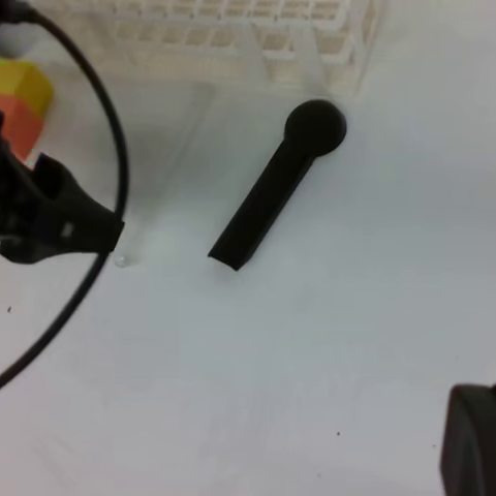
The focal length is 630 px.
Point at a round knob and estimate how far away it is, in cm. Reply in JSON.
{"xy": [315, 128], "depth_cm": 43.7}
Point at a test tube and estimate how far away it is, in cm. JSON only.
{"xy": [169, 176], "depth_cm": 46.4}
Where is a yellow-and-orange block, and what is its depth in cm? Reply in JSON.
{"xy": [19, 98], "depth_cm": 46.2}
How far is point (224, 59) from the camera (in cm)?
45.7
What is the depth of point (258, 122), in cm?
46.1
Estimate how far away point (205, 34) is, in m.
0.434
